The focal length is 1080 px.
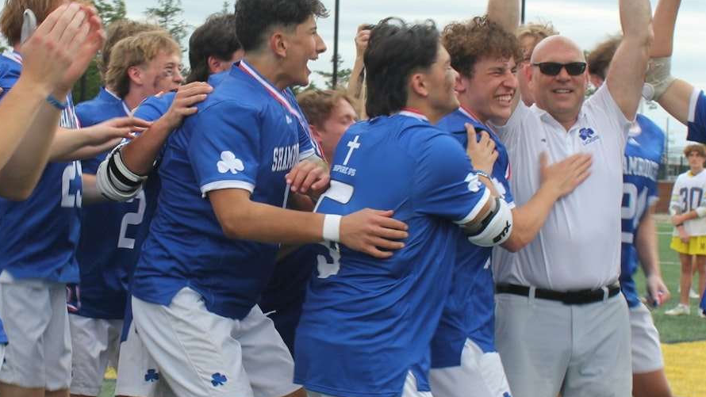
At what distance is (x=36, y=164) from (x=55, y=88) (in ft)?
1.25

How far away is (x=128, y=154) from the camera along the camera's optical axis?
4.29 metres

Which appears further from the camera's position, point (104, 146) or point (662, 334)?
point (662, 334)

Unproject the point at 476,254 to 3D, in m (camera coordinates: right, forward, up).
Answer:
(0.47, 4.17, -0.21)

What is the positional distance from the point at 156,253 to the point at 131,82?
1.79 meters

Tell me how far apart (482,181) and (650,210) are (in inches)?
91.8

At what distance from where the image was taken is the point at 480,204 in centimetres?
371

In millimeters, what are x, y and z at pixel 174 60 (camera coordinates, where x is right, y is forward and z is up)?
(-959, 5737, 740)

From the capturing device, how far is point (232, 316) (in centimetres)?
416

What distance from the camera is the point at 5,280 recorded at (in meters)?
4.46

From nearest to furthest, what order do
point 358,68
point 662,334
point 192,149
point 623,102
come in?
point 192,149 → point 623,102 → point 358,68 → point 662,334

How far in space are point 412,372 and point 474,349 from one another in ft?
1.76

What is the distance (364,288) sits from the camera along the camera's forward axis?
12.0 feet

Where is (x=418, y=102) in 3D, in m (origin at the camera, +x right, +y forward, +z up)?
(0.24, 3.94, 0.35)

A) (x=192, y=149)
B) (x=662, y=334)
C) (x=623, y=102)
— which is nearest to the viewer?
(x=192, y=149)

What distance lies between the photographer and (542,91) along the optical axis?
466cm

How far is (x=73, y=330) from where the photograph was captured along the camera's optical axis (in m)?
5.42

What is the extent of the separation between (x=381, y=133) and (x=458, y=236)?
504 millimetres

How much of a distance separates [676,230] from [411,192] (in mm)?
12881

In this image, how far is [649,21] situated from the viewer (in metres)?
4.65

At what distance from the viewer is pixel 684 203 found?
1531 cm

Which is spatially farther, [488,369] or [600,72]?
[600,72]

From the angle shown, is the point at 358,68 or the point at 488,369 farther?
the point at 358,68
